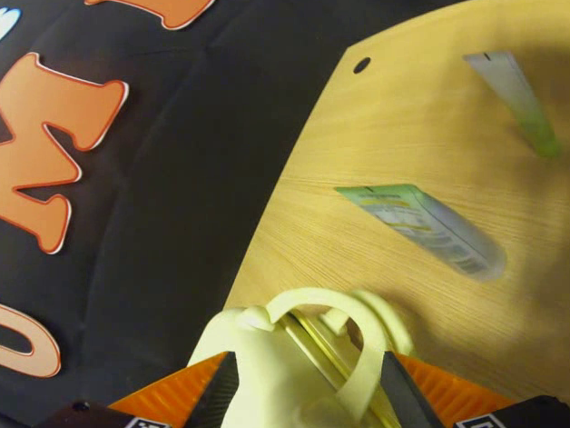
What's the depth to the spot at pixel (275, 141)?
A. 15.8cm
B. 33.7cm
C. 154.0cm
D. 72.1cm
D.

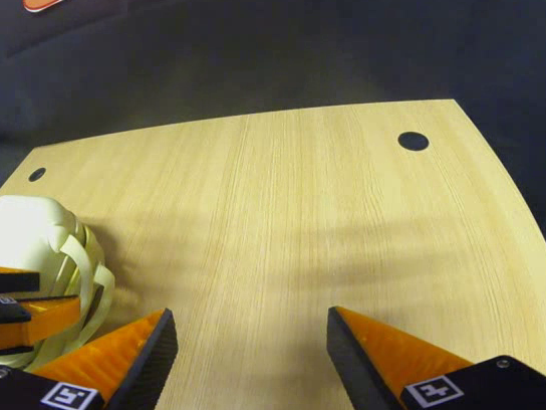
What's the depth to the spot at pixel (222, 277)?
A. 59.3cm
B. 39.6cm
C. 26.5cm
B.

